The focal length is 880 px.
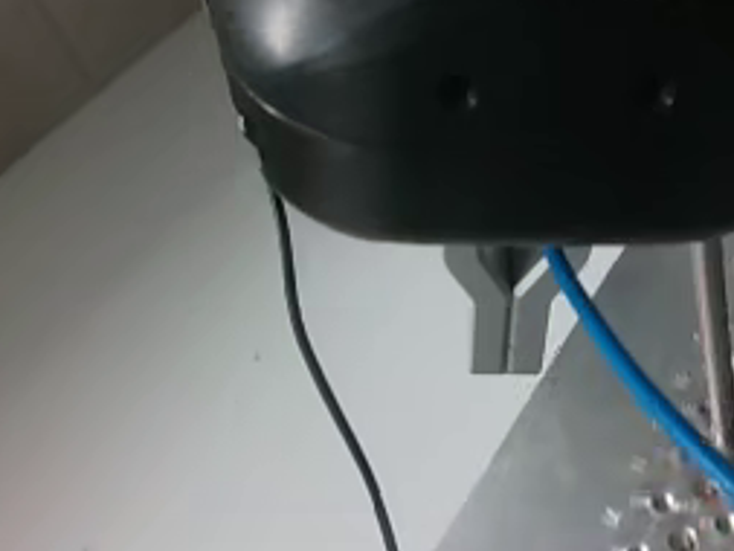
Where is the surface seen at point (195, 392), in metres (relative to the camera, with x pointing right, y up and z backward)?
(-0.277, -0.192, -1.456)

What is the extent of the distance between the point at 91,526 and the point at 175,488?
129mm

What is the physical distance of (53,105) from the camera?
2492mm

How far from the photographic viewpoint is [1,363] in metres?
1.71

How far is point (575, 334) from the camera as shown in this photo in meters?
0.34

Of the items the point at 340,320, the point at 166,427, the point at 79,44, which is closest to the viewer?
the point at 166,427

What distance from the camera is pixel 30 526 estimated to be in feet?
4.42

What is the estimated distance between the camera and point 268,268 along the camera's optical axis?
5.433ft

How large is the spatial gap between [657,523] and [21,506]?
1308mm

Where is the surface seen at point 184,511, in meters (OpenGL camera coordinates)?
(-0.258, -0.336, -1.268)

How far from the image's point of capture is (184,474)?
132.6 centimetres

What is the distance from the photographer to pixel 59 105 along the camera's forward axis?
2502mm

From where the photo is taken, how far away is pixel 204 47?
2.58 m

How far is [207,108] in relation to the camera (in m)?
2.27

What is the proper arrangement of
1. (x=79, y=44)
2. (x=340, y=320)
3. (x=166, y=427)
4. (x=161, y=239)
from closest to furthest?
(x=166, y=427) → (x=340, y=320) → (x=161, y=239) → (x=79, y=44)

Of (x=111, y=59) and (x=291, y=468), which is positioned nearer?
(x=291, y=468)

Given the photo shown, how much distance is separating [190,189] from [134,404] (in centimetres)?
63.4

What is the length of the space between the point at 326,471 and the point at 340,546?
0.426 feet

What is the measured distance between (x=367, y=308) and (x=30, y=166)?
123.6 cm

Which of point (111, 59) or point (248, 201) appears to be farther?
point (111, 59)

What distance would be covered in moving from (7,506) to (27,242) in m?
0.80

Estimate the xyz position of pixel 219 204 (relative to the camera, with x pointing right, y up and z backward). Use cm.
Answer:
(-30.9, 14.8, -189.3)

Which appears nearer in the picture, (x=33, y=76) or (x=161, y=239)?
(x=161, y=239)
